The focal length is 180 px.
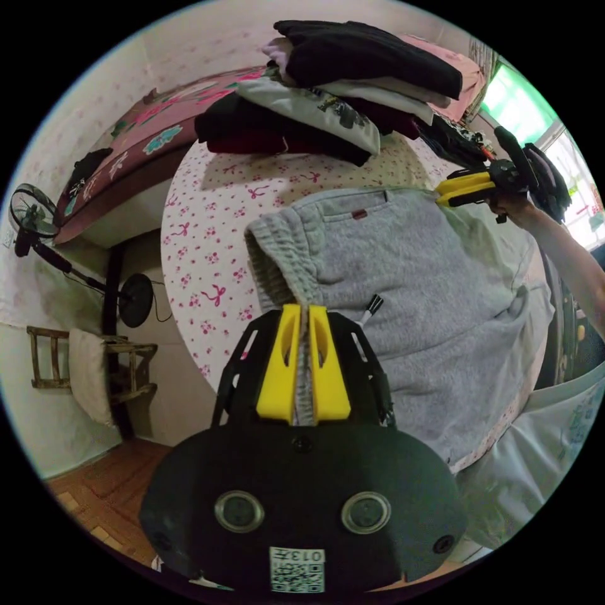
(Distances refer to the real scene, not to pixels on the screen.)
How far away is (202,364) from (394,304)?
279mm

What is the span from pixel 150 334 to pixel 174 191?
1.294m

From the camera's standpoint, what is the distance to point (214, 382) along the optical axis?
214 mm

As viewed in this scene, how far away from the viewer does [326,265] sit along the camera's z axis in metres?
0.222

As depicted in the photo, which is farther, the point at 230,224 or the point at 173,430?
the point at 173,430

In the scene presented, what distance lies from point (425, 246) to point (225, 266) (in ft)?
1.050

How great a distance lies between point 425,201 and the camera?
9.91 inches

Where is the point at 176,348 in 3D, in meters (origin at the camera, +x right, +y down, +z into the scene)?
(-0.924, 0.290, 1.045)

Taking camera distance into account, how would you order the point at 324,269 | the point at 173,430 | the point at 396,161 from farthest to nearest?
the point at 173,430
the point at 396,161
the point at 324,269

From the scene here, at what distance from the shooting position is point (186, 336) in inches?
8.73

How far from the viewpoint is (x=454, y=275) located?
0.804 feet

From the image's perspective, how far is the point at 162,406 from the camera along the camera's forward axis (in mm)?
964

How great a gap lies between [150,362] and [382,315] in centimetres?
157.1

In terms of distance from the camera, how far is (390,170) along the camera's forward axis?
0.973 ft

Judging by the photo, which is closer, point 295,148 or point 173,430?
point 295,148

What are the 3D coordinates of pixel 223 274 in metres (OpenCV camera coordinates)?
(-0.120, -0.048, 0.239)

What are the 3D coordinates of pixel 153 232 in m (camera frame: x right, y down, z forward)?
(-1.317, -0.647, 1.108)

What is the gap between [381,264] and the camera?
231 mm

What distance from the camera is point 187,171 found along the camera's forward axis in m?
0.270

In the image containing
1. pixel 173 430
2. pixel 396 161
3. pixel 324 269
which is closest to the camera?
pixel 324 269

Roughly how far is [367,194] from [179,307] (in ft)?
1.087

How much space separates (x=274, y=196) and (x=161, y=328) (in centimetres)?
133.8

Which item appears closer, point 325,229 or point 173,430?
point 325,229
